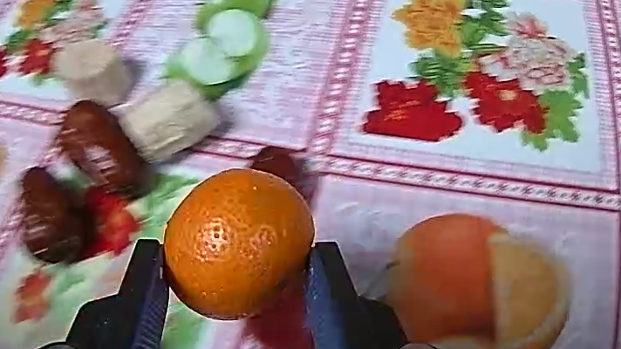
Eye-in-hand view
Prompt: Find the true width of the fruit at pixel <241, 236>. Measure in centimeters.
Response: roughly 3.5 centimeters

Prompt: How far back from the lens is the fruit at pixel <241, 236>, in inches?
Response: roughly 4.3 inches

